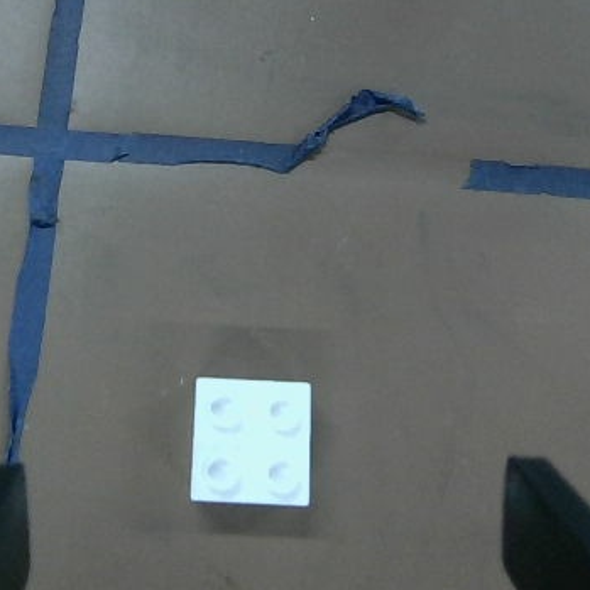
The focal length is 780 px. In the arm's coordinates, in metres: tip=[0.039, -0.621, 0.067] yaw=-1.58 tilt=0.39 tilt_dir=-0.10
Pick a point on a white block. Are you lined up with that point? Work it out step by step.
White block: at (251, 425)
Spot straight below the gripper: (242, 474)
Error right in the image ≈ 0.002 m
Error up in the image ≈ 0.012 m
Image right, in the arm's axes = (cos(yaw), sin(yaw)) = (cos(-1.58), sin(-1.58)) = (-0.009, -1.000)
Image up, in the arm's axes = (-sin(yaw), cos(yaw)) = (1.000, -0.009)
Move = error right × image right + error up × image up = 0.002 × (-0.009, -1.000) + 0.012 × (1.000, -0.009) = (0.012, -0.002) m
New position = tip + move = (0.039, -0.621) + (0.012, -0.002) = (0.051, -0.623) m
Distance to move = √(0.012² + (-0.002)²) = 0.012 m
Lined up (within 0.02 m)? 0.012 < 0.02, so yes
